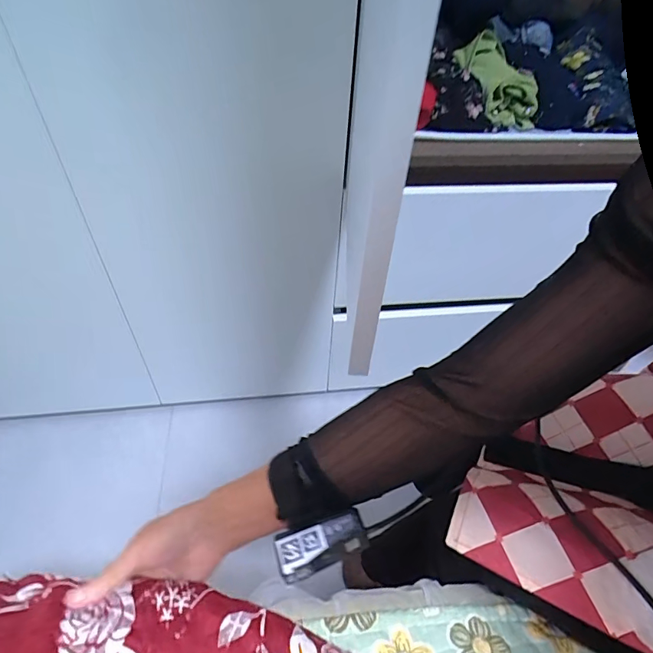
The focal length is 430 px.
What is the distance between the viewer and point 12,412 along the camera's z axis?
0.943 metres

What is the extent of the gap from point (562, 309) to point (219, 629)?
1.109 ft

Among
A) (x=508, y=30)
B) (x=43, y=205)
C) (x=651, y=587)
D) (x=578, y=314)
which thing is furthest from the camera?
(x=508, y=30)

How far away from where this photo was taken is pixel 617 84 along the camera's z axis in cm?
70.5

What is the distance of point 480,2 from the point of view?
71.4 centimetres

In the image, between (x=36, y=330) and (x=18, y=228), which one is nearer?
(x=18, y=228)

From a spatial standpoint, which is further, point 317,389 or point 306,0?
point 317,389

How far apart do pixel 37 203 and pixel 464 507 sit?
0.745 metres

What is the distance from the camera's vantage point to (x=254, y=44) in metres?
0.307

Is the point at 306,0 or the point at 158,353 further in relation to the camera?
the point at 158,353

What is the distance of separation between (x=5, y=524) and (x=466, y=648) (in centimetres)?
83.2

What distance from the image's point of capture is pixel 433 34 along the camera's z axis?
650mm

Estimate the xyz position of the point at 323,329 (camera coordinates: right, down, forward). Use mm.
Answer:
(-5, 7, 854)

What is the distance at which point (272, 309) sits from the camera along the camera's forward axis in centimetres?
75.5

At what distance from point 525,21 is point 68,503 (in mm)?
1289

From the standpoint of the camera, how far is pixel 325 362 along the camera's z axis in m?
0.913

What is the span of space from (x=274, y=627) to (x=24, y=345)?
2.731ft

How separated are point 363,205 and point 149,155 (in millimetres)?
377

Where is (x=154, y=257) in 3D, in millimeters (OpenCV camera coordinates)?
(-236, -94, 586)

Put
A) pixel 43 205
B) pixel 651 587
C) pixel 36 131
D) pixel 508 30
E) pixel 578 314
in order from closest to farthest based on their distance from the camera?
pixel 578 314 → pixel 651 587 → pixel 36 131 → pixel 43 205 → pixel 508 30

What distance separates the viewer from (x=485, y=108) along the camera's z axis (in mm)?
674

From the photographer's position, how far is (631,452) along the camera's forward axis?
42.2 centimetres

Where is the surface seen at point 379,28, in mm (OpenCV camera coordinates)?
(65, -369, 529)
